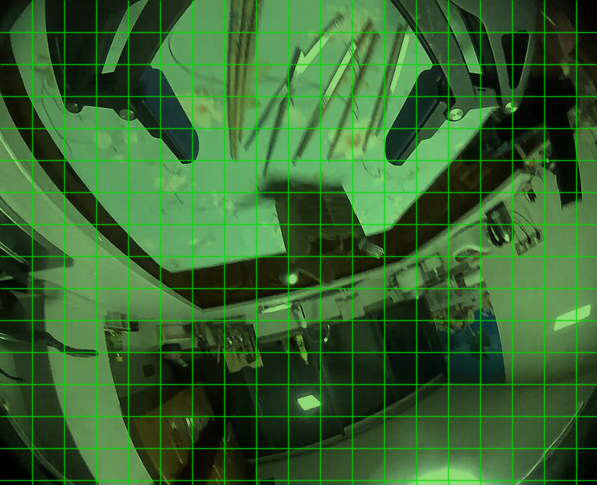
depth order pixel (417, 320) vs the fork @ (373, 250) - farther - Pixel (417, 320)
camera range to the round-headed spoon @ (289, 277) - 406 millimeters
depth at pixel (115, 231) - 388 millimeters
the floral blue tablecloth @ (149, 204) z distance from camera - 346 millimeters
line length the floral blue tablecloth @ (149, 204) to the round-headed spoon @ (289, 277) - 285 millimeters
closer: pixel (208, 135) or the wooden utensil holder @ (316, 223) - Pixel (208, 135)
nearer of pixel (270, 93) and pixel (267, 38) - Pixel (267, 38)
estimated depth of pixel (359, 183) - 488 millimeters
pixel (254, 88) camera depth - 227 millimeters
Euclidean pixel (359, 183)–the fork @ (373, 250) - 151 millimeters
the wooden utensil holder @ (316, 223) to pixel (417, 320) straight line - 2412 millimeters
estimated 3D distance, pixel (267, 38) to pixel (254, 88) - 66 millimeters
